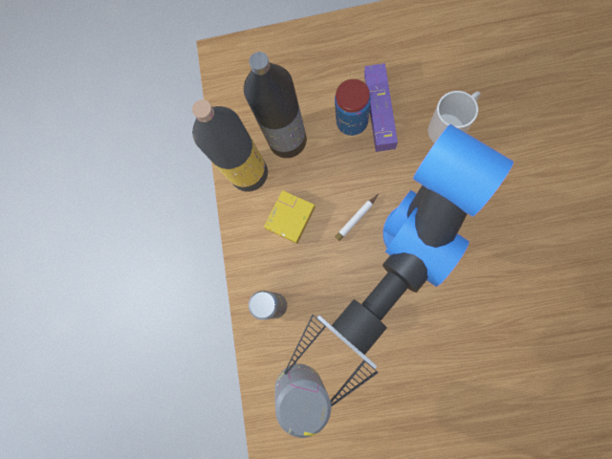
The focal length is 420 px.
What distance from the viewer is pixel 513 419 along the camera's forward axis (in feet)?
2.631

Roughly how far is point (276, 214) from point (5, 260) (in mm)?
1353

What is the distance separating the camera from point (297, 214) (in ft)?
2.928

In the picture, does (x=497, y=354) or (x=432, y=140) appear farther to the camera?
(x=432, y=140)

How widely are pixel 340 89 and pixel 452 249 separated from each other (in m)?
0.388

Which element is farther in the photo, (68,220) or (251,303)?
(68,220)

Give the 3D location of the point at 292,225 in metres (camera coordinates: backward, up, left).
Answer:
(-0.889, 0.009, 0.029)

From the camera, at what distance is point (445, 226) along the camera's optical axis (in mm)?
627

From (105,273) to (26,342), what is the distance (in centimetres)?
38.6

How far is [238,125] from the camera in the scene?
0.711 m

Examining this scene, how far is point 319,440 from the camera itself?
830 mm

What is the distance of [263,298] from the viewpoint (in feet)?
2.489

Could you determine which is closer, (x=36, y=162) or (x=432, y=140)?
(x=432, y=140)

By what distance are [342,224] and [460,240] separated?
11.54 inches

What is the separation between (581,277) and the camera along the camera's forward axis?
2.746 ft

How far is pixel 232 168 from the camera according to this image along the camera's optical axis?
78.9 centimetres

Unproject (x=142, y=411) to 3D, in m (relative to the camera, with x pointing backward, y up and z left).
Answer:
(-1.487, -0.643, 0.579)
